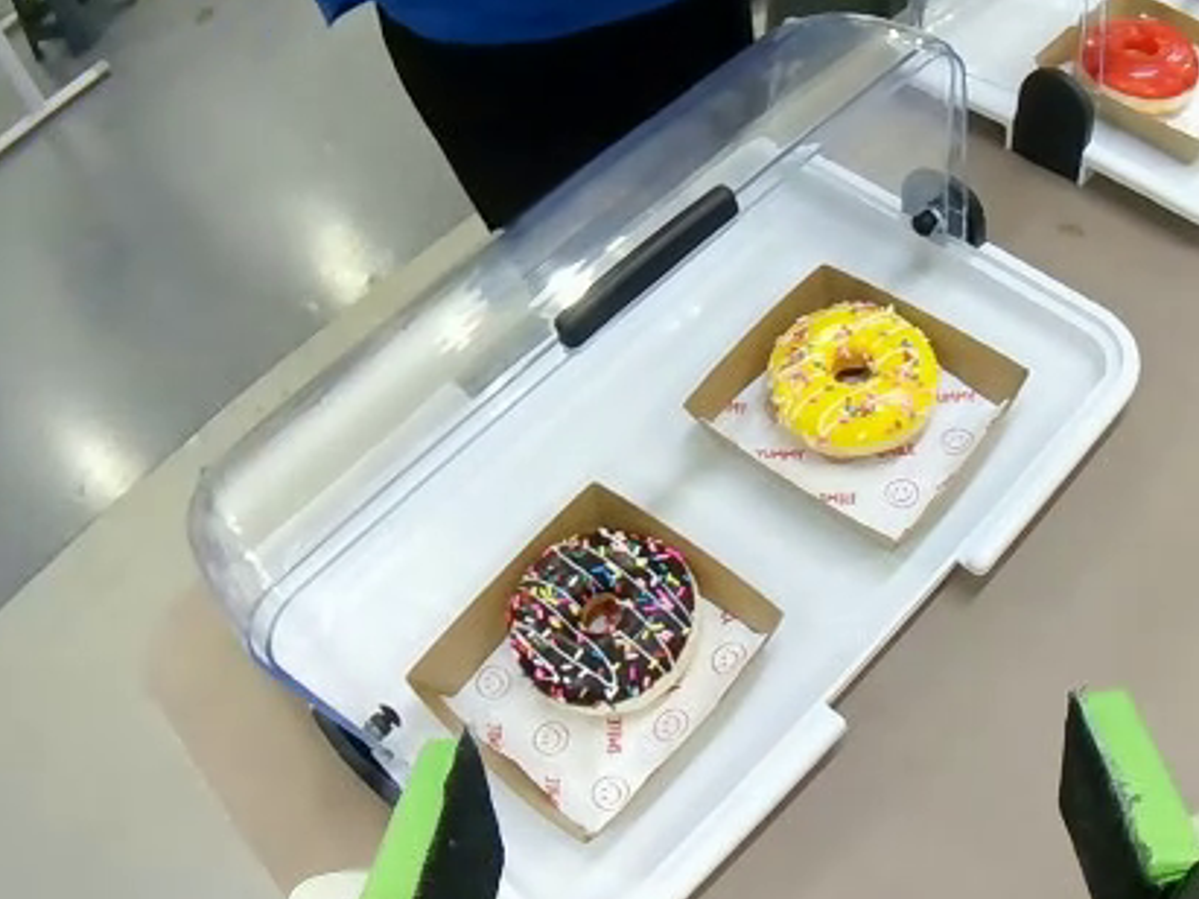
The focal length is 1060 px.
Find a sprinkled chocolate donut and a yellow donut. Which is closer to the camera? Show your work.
Sprinkled chocolate donut: at (605, 602), depth ≈ 50.0 cm
Yellow donut: at (850, 372), depth ≈ 57.9 cm
Depths: 50.0 < 57.9
Closer: sprinkled chocolate donut
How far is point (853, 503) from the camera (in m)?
0.546
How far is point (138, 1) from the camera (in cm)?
286.4
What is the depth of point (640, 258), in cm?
41.1
